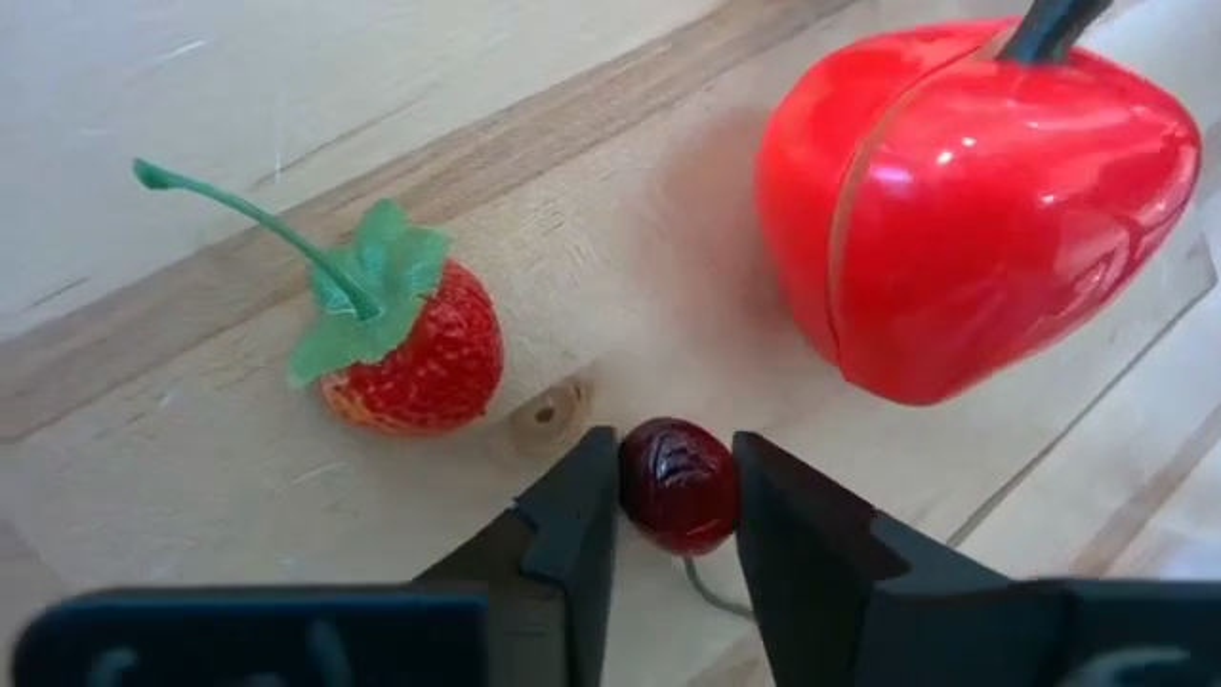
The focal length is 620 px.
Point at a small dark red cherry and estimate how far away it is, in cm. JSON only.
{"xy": [680, 483], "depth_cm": 9.5}
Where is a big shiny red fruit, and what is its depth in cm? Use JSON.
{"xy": [977, 191], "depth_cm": 7.4}
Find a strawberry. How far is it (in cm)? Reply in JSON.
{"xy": [399, 348], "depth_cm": 8.5}
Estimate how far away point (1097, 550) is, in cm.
16.8
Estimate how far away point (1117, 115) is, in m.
0.076
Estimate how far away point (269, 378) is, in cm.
8.8
